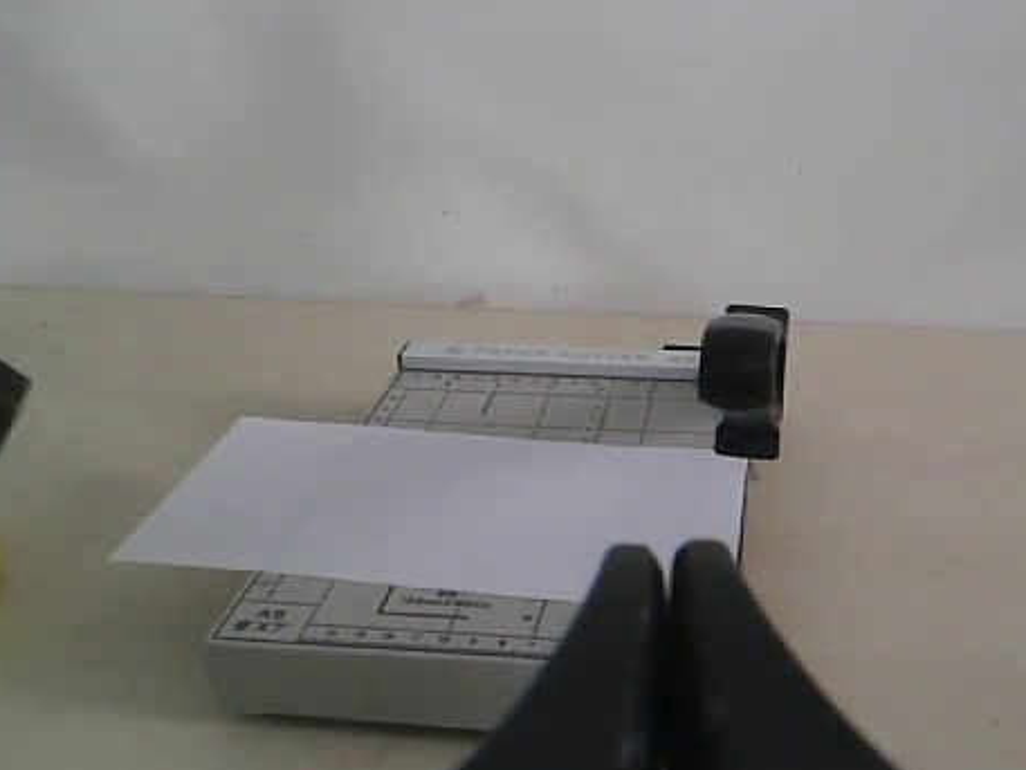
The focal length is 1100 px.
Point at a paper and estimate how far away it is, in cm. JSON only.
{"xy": [295, 497], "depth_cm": 46.6}
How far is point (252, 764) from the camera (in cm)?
38.9
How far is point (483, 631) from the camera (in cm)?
39.0
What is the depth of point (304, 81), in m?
0.67
